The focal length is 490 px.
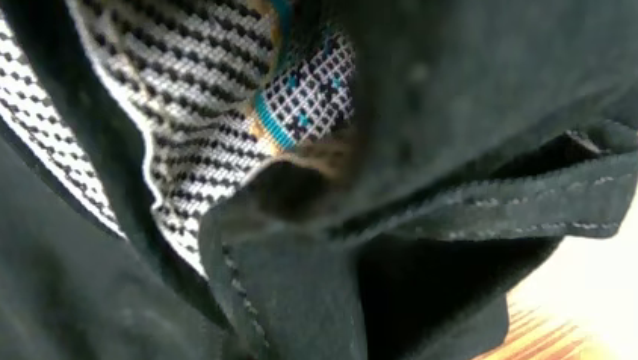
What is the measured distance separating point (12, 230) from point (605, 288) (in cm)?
37.7

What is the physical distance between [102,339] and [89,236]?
54 millimetres

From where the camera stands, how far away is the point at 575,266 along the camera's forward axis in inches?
13.29

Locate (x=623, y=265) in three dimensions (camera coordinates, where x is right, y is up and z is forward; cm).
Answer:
(22.9, -6.4, 35.5)

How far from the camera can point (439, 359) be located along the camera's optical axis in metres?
0.312

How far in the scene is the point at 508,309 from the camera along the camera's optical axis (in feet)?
1.075

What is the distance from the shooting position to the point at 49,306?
0.750 ft

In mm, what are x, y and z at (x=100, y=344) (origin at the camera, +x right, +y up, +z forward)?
(-105, -79, 242)

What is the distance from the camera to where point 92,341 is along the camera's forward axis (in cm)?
24.1

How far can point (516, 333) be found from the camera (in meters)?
0.336

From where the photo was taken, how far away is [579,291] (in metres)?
0.347

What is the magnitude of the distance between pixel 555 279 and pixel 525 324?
38mm

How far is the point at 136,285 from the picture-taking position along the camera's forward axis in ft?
0.782

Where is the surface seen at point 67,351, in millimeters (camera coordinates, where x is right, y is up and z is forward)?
(-118, -81, 236)

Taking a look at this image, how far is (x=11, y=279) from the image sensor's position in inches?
8.63
